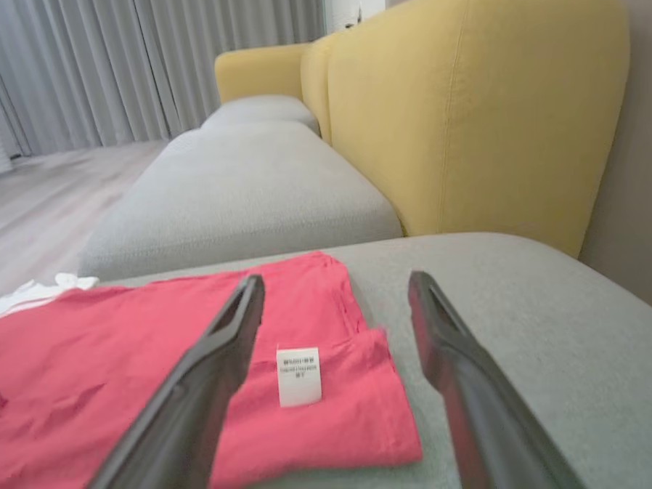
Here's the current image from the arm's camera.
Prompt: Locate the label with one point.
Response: (300, 376)

